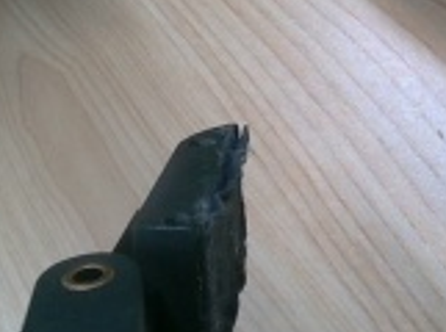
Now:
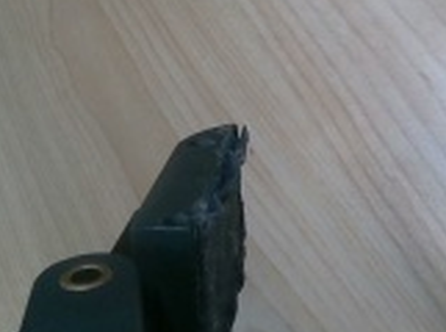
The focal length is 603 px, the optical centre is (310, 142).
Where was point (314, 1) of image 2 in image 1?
[272, 70]
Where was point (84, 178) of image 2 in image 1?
[59, 258]
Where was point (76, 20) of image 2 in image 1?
[45, 100]
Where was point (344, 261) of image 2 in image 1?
[314, 327]
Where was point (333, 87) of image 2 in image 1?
[295, 154]
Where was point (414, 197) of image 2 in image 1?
[377, 260]
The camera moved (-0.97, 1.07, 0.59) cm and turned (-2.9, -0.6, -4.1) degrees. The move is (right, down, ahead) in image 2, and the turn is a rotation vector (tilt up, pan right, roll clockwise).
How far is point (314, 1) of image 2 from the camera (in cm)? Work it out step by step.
Match in image 1: (272, 70)
Lens distortion: small
With the camera's turn undone = (272, 70) rotated by (2.9, 0.6, 4.1) degrees = (284, 37)
Parallax in y = 37 - 1 = 36 px
Pixels from centre = 37 - 142 = -105 px
Depth = (focal length * move down - pixels from centre * move ahead) / parallax = (603 * 1.07 - (-105) * 0.59) / 36 = (645.21 - (-61.95)) / 36 = 707.16 / 36 = 19.6 cm
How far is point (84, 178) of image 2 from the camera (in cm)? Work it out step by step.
Match in image 1: (59, 258)
Lens distortion: small
With the camera's turn undone = (59, 258) rotated by (2.9, 0.6, 4.1) degrees = (62, 208)
Parallax in y = 208 - 178 = 30 px
Pixels from centre = 208 - 142 = 66 px
Depth = (focal length * move down - pixels from centre * move ahead) / parallax = (603 * 1.07 - 66 * 0.59) / 30 = (645.21 - 38.94) / 30 = 606.27 / 30 = 20.2 cm
